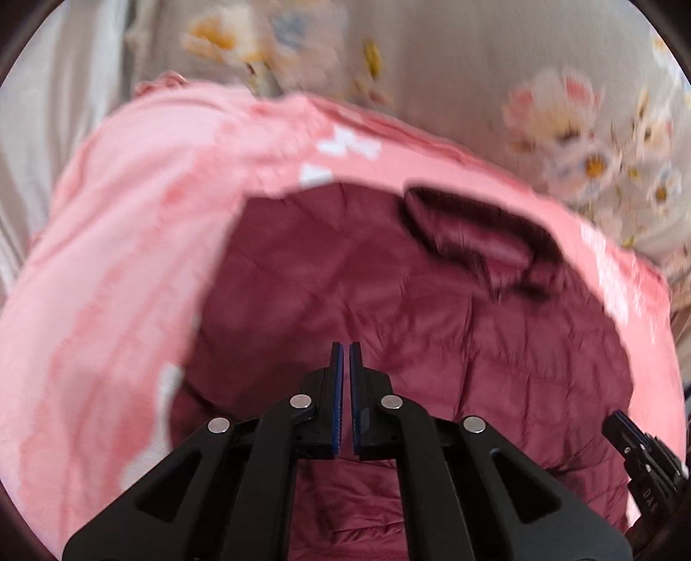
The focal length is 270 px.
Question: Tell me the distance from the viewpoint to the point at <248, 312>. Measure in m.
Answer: 0.187 m.

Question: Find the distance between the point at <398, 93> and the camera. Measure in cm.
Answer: 35.0 cm.

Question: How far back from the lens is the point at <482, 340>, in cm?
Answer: 21.1 cm.

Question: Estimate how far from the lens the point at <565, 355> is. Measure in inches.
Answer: 8.1 in.

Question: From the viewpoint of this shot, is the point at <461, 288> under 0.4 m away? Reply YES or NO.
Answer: YES.

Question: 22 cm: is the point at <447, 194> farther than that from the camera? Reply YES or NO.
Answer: YES.

